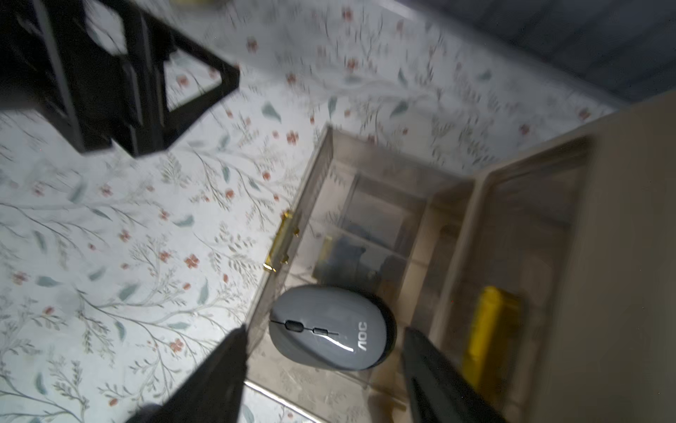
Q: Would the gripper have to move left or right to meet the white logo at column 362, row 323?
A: Right.
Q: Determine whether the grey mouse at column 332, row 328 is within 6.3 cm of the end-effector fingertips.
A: Nope.
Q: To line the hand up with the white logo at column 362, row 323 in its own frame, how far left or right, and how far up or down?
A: Right 1.1 in, down 3.2 in.
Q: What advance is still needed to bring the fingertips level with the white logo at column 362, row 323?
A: 2.9 in.
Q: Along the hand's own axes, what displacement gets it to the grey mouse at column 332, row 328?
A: Right 0.1 in, down 3.3 in, forward 2.8 in.
